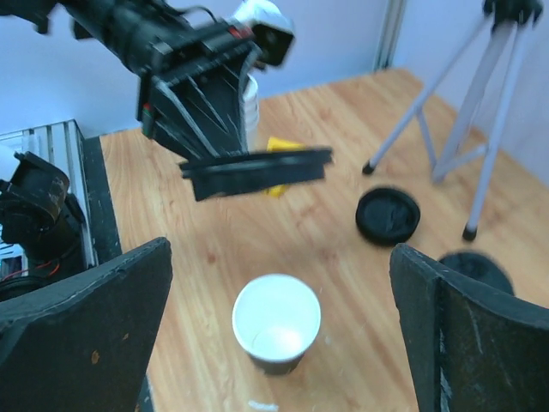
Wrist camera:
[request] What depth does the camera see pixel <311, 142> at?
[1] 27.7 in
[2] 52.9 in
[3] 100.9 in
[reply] [1] 27.7 in
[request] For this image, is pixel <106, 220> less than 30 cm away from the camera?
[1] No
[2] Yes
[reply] [1] No
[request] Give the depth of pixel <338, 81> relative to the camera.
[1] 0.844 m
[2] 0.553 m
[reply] [1] 0.844 m
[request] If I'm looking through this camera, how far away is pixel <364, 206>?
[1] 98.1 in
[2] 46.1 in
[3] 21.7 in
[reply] [3] 21.7 in
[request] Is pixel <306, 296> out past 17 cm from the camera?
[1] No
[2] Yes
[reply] [2] Yes
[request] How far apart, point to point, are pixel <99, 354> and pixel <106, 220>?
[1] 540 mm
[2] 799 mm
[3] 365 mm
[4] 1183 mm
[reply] [1] 540 mm
